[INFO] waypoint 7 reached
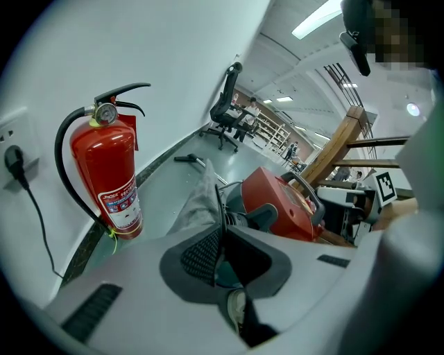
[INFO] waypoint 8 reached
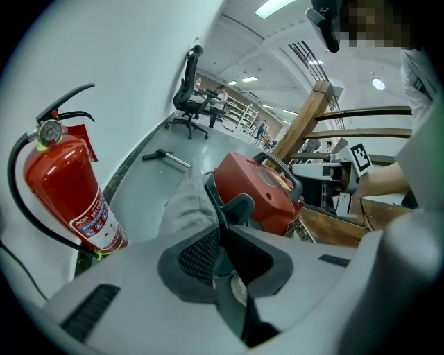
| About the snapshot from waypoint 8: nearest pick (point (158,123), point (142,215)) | point (142,215) |
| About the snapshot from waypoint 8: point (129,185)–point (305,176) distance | 28.7 inches |
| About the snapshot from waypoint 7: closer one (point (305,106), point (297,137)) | point (305,106) |
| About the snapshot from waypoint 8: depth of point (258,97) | 193.4 inches |
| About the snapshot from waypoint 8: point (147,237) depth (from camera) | 13.4 inches |
